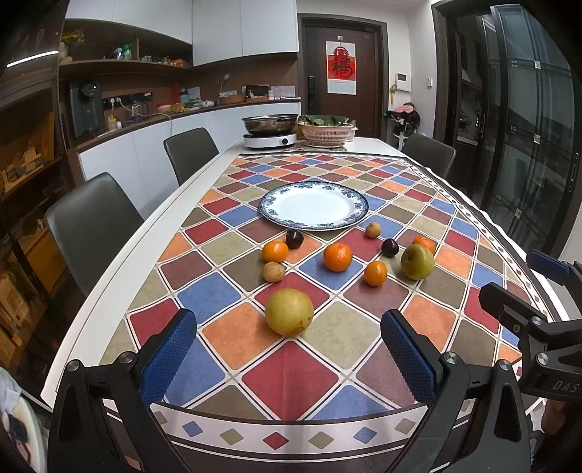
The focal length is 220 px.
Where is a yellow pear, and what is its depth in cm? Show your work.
Position in the image: (288, 311)
Opposite edges: (266, 304), (312, 320)
Span in pixels = sqrt((312 - 266)^2 + (320 - 304)^2) = 49 px
Real span: about 4.7 cm
Distance from the camera = focal length * real span / span in pixels = 220 * 4.7 / 49 = 21.1 cm
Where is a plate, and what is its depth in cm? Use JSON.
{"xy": [313, 206], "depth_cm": 44.5}
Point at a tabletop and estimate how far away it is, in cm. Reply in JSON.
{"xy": [291, 374], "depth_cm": 18.6}
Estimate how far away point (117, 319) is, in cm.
22.7
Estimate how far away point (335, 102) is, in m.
2.087
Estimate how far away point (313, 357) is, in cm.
20.1
